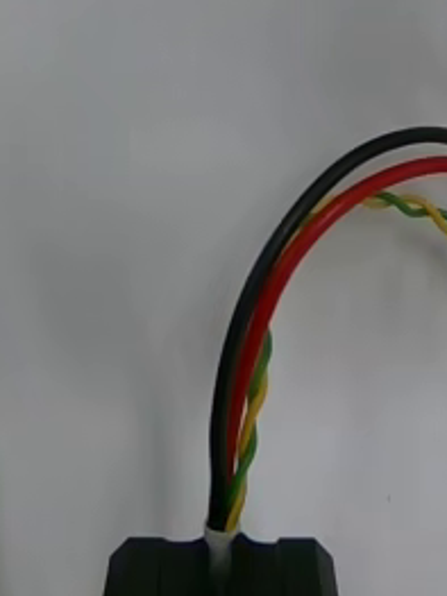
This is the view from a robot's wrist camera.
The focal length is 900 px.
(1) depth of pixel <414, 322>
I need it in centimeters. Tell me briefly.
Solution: 12.6 cm, roughly.
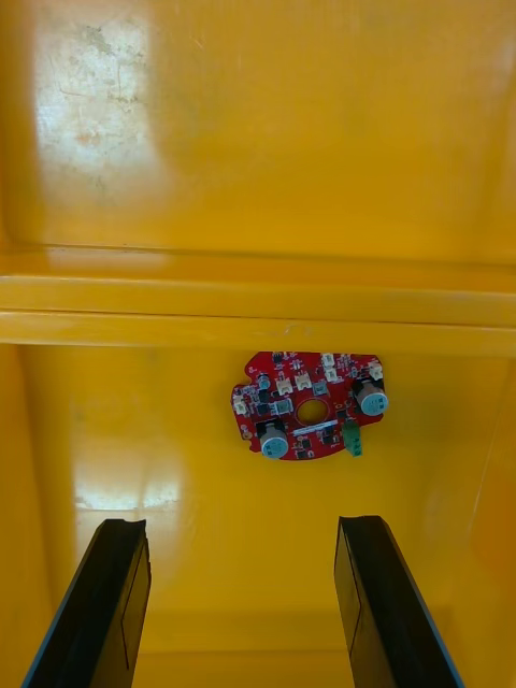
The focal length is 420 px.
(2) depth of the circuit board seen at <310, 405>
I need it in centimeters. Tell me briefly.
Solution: 26.1 cm, roughly.
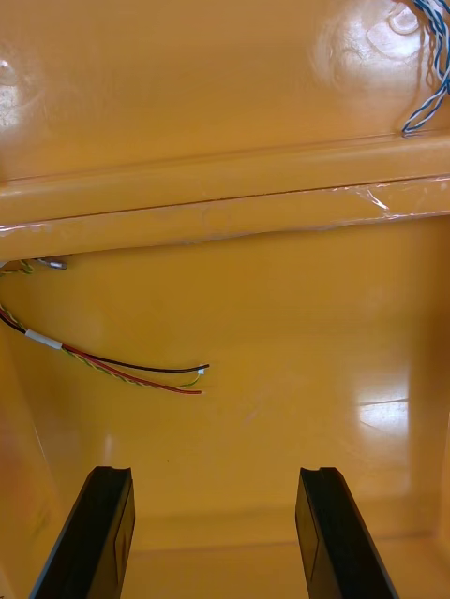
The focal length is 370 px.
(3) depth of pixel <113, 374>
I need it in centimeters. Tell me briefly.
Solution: 25.1 cm, roughly.
